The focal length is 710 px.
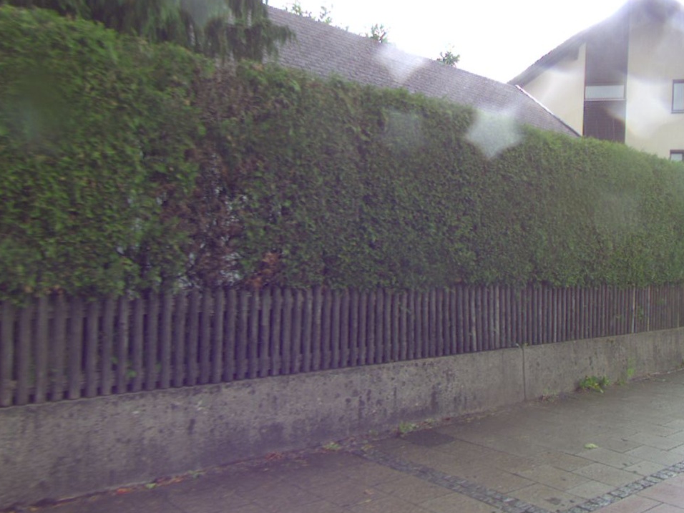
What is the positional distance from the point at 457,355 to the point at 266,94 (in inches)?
106

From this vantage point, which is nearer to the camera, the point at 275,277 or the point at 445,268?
the point at 275,277

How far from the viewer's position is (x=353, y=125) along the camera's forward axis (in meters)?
5.24

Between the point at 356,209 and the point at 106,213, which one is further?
the point at 356,209

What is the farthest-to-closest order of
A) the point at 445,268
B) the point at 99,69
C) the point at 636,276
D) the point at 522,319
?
the point at 636,276 → the point at 522,319 → the point at 445,268 → the point at 99,69

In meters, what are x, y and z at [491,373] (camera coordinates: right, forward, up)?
(1.32, 6.27, -0.99)

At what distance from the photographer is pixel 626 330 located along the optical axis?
26.8ft

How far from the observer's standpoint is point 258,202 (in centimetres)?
465

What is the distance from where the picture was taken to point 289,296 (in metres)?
4.87

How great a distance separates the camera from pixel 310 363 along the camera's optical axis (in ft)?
17.1

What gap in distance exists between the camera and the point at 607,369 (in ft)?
25.1

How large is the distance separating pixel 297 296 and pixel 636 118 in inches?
1165

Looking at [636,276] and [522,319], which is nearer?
[522,319]

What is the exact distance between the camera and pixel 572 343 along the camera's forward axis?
7.21 metres

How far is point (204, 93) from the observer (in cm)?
444

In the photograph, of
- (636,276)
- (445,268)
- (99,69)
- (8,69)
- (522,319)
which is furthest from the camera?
(636,276)

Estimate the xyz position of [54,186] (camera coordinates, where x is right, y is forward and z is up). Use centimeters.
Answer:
(-150, 374, 35)

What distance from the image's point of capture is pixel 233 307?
15.0ft

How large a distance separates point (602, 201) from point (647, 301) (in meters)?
1.74

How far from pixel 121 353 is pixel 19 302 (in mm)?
644

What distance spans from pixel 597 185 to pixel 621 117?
84.5 ft

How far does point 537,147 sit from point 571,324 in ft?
6.05

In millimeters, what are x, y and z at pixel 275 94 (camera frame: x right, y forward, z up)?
(-445, 4752, 1035)
